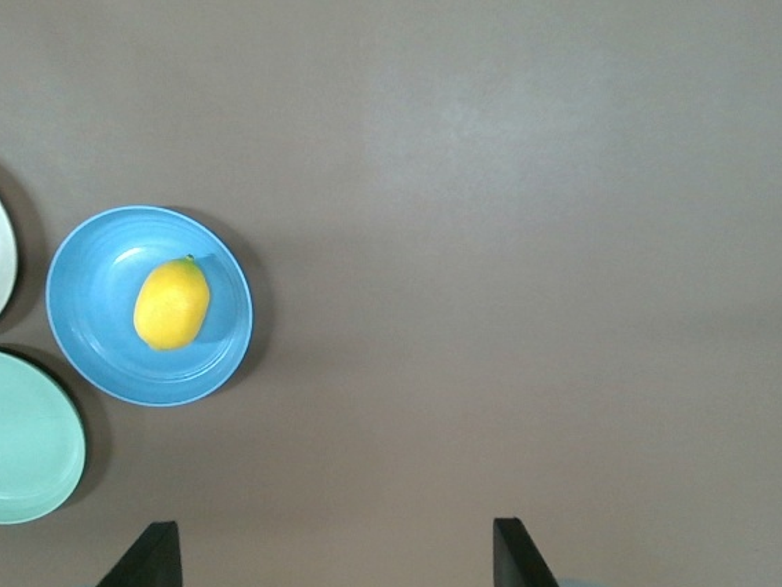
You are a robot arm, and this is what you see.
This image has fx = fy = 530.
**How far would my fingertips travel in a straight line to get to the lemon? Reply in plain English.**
roughly 35.0 centimeters

